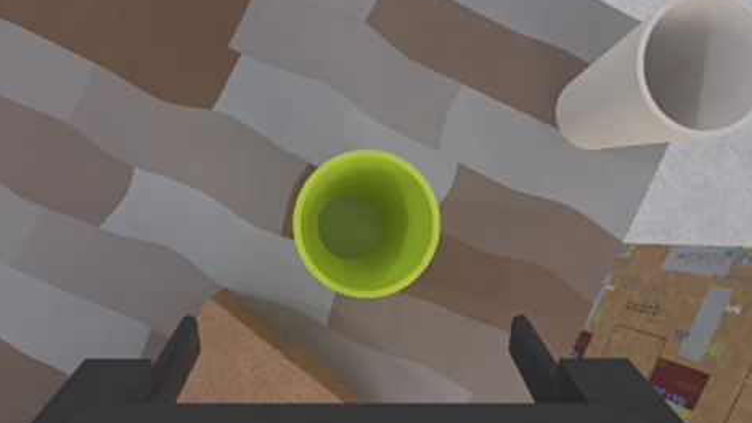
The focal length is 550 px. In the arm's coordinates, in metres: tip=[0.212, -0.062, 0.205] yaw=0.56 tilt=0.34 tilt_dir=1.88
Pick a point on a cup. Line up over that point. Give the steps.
Cup: pixel (367, 224)
Going straight down, the gripper lands at: (326, 277)
Offset right in the image ≈ 0.027 m
Offset up in the image ≈ 0.033 m
Image right, in the arm's axes = (cos(yaw), sin(yaw)) = (cos(0.56), sin(0.56)) = (0.847, 0.531)
Image up, in the arm's axes = (-sin(yaw), cos(yaw)) = (-0.531, 0.847)
Move = offset right × image right + offset up × image up = 0.027 × (0.847, 0.531) + 0.033 × (-0.531, 0.847) = (0.005, 0.042) m
New position = tip + move = (0.212, -0.062) + (0.005, 0.042) = (0.217, -0.020) m
Length of the move = √(0.005² + 0.042²) = 0.042 m
Already lined up (within 0.02 m)? 0.042 ≥ 0.02, so no
